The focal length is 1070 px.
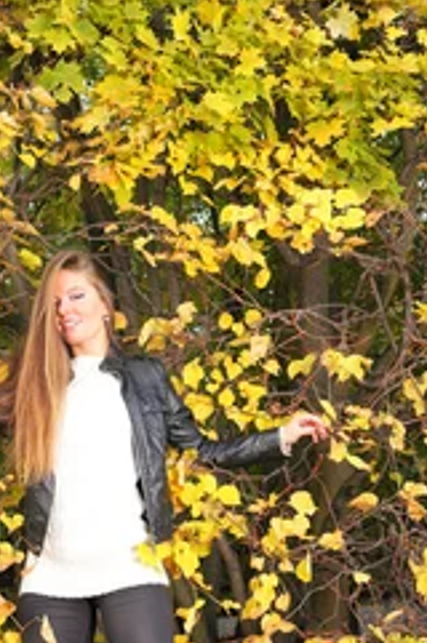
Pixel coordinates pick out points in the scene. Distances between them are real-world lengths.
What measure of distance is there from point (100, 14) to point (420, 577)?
2036 millimetres

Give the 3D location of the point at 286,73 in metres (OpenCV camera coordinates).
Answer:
(0.24, -0.80, 3.48)

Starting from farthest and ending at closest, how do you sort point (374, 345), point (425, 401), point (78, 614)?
point (374, 345) → point (425, 401) → point (78, 614)

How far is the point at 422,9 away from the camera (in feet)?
11.8

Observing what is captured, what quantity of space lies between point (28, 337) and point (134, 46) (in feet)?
3.39

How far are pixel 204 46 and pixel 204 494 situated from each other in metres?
1.42

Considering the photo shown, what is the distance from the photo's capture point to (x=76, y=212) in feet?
16.8

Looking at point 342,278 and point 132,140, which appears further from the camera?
point 342,278

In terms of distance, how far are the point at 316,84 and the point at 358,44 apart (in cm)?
66

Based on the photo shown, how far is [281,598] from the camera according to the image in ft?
10.7

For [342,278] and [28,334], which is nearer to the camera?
[28,334]

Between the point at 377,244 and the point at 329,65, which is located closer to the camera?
the point at 329,65

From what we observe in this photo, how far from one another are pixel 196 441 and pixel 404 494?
66 centimetres

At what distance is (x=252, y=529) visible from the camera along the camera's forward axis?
3.60 m

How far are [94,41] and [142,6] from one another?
8.6 inches

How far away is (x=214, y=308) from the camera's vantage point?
12.6 feet

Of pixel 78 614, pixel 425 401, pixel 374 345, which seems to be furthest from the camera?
pixel 374 345

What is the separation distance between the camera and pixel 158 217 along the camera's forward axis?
3419mm

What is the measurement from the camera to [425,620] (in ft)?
11.7

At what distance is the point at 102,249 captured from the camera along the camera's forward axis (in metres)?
4.53

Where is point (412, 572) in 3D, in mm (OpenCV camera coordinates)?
(623, 789, 3390)

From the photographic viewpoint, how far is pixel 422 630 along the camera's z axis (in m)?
3.46

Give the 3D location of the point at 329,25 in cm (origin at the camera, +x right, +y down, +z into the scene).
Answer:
(37, -96, 348)
